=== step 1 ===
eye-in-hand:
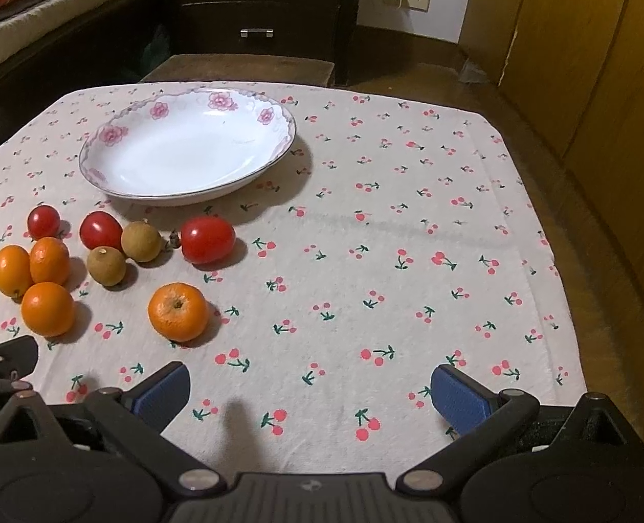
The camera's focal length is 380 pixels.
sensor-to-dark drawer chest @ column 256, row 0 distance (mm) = 882
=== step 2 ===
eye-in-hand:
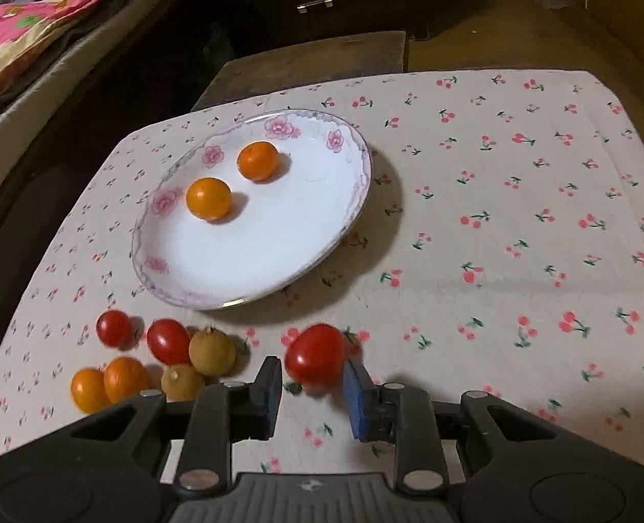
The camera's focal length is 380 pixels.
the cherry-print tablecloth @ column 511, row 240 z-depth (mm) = 217
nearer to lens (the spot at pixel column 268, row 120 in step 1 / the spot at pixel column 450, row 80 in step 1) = spot at pixel column 268, row 120 in step 1
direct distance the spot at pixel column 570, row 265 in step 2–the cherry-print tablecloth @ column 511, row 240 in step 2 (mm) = 42
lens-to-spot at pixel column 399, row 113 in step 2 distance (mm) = 316
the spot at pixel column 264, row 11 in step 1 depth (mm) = 907
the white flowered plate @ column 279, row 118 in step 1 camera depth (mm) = 327
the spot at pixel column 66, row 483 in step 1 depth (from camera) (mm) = 44
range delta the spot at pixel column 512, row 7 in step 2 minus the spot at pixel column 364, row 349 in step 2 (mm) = 744
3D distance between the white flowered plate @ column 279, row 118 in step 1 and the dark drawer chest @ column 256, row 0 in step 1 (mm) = 836
